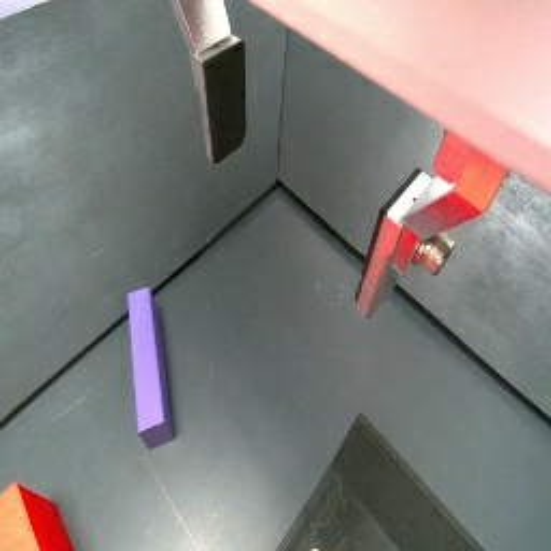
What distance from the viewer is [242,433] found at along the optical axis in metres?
0.28

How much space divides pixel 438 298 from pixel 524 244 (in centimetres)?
7.6

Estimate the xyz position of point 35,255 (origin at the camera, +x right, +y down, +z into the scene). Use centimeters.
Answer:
(-19.9, -1.5, 28.5)

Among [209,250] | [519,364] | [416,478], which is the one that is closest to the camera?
[416,478]

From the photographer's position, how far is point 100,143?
30.6cm

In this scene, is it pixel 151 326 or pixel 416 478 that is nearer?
pixel 416 478

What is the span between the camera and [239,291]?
345 mm

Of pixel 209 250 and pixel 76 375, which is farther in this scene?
pixel 209 250

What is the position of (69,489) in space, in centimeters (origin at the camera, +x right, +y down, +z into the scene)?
(-15.5, 12.3, 25.9)

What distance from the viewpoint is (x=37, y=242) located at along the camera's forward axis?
285mm

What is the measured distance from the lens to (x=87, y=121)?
0.30 m

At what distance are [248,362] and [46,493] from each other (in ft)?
0.57

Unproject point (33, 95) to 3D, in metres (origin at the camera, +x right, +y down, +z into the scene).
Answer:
(-0.197, -0.115, 0.279)

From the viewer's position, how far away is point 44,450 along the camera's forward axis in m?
0.27

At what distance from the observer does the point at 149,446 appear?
26.9 centimetres

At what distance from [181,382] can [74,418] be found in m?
0.09

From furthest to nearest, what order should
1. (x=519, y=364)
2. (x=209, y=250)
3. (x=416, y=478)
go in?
(x=209, y=250) → (x=519, y=364) → (x=416, y=478)

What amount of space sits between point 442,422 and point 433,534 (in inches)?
3.15

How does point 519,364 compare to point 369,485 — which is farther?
point 519,364

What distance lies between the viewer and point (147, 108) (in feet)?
1.07

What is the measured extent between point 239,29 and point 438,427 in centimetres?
36.1

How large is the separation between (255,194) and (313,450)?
0.22 meters

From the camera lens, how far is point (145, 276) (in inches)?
13.10
